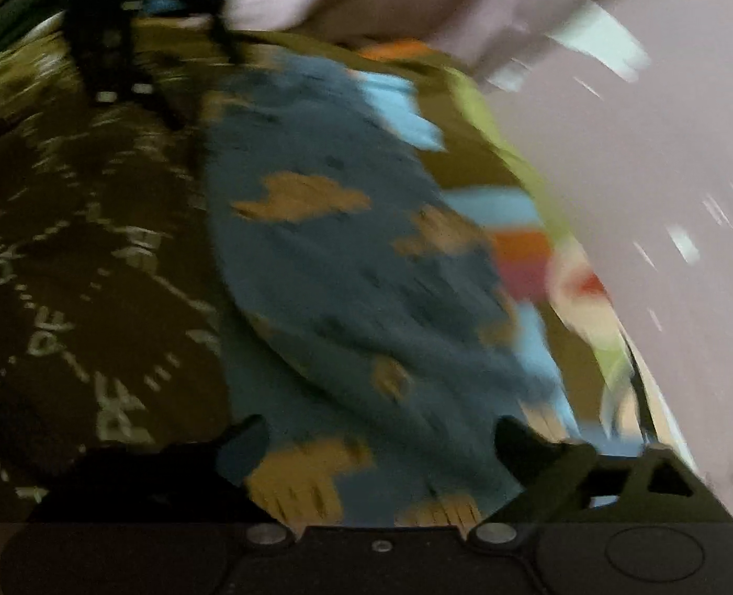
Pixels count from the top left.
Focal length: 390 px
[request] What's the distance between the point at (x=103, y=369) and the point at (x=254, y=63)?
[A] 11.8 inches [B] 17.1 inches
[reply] A
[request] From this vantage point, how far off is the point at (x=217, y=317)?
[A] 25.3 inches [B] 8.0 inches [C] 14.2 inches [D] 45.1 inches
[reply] B
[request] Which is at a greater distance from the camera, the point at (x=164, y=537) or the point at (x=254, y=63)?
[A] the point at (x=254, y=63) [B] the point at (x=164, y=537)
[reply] A
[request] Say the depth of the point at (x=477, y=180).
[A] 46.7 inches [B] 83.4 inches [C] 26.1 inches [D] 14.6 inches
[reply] D
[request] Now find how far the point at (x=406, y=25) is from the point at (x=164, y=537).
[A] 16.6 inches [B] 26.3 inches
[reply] B
